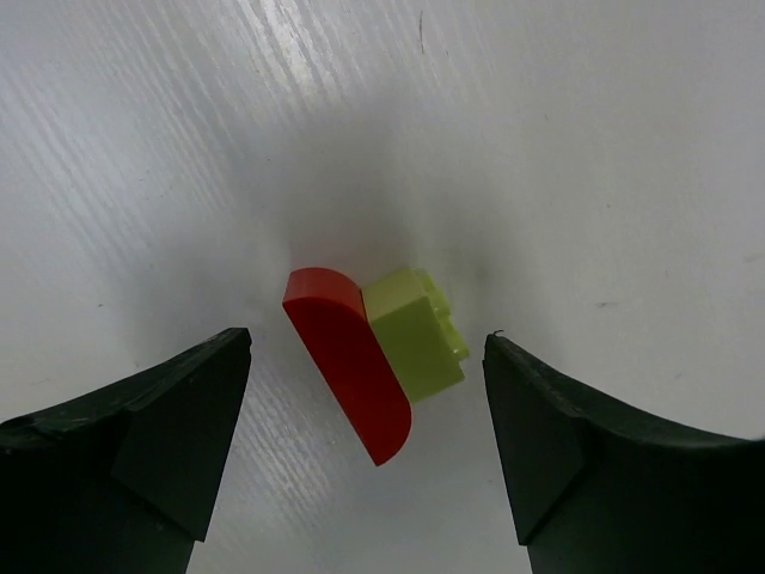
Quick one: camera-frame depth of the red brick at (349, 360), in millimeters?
Roughly 140 millimeters.
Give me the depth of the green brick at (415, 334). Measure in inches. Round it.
The camera is 5 inches from the green brick at (415, 334).
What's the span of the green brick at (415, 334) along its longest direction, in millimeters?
It's 43 millimeters long.
